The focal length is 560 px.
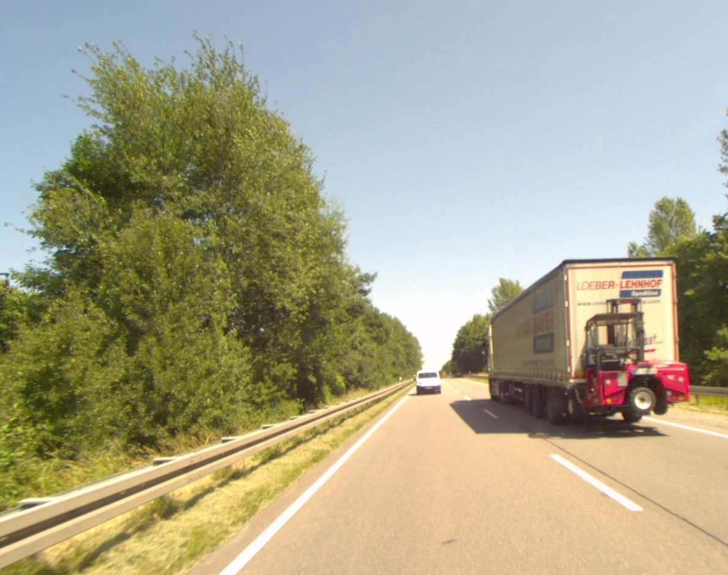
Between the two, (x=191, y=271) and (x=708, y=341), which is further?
(x=191, y=271)

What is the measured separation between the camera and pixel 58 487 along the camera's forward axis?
759cm

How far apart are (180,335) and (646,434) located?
1141cm

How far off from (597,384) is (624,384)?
1.64 ft

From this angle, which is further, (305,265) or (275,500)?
(305,265)

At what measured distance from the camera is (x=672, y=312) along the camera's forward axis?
10.2 m

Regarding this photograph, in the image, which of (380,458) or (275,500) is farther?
(380,458)

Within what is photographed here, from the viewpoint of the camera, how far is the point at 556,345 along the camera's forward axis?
1310cm

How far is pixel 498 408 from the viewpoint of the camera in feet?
70.9

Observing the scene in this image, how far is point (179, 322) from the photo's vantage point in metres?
14.0

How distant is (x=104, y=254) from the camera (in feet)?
53.5

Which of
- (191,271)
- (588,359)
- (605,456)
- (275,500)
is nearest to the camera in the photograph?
(275,500)

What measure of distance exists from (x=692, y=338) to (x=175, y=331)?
452 inches

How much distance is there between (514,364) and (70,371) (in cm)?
1446

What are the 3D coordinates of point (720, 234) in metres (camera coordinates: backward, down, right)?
(-29.02, -2.89, 19.41)

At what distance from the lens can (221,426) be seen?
14457mm

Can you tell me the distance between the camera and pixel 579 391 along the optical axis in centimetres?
1121

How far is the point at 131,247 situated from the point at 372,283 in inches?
975

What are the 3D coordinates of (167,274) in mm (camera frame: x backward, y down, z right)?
(-14590, -213, -4736)

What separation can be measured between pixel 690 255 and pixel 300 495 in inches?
340

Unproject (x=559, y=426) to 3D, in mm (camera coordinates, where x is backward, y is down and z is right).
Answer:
(-14199, 3715, 5322)

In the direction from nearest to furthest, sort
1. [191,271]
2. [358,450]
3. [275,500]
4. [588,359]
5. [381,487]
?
[275,500]
[381,487]
[588,359]
[358,450]
[191,271]

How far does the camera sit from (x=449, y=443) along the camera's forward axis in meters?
12.2
